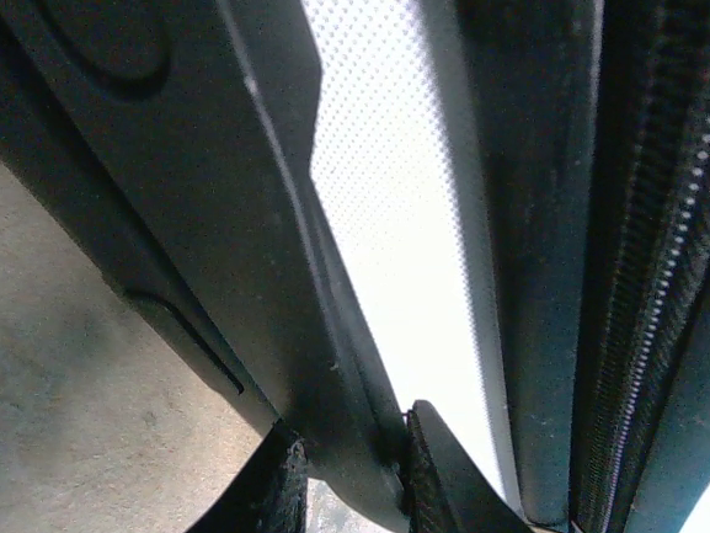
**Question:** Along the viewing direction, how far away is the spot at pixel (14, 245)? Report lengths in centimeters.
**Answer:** 9.3 cm.

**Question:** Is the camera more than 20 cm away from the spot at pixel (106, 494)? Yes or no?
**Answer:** No.

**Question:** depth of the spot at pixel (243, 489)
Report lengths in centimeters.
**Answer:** 6.4 cm.

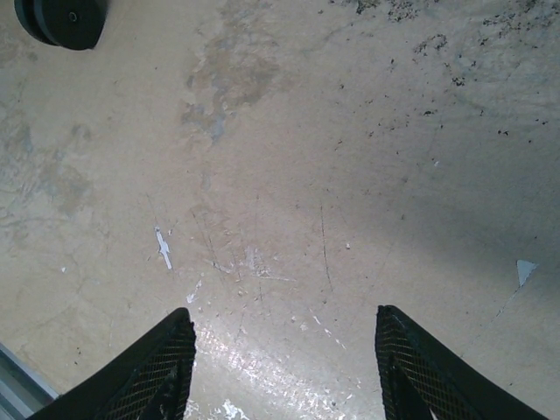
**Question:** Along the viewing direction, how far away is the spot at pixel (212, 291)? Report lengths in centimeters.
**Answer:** 25.1 cm.

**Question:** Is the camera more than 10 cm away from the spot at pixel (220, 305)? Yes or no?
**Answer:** Yes.

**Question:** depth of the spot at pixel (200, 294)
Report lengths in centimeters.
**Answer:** 25.4 cm.

